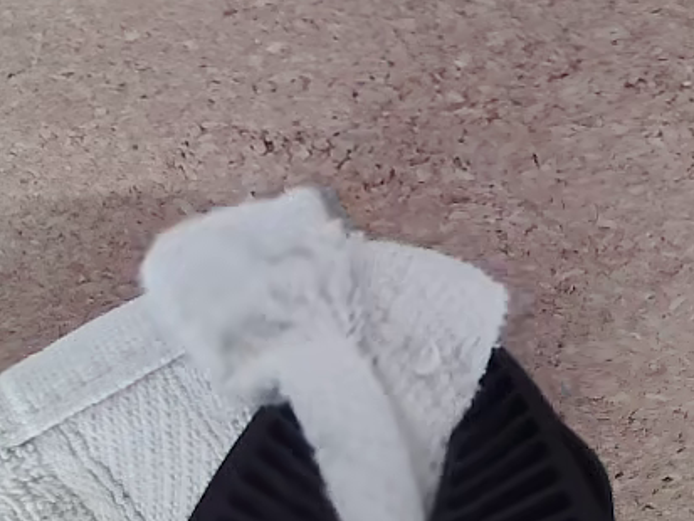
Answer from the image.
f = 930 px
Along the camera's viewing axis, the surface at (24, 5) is 127 mm out.
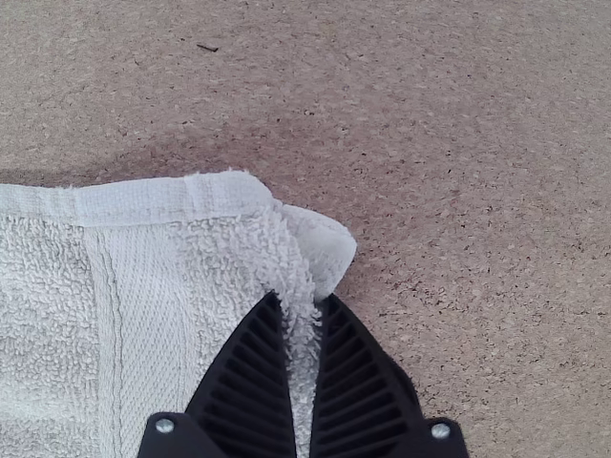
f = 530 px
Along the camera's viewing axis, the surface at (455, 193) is 130 mm out.
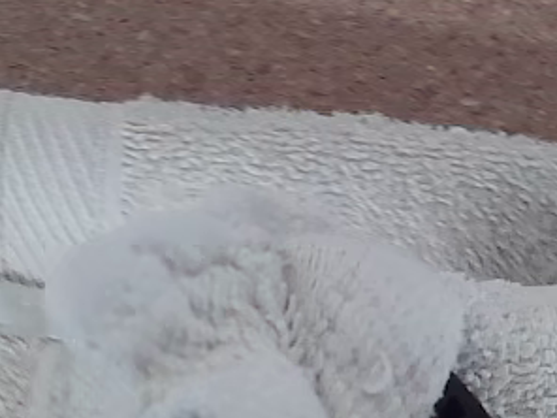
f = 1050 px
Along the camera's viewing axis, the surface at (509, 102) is 191 mm out.
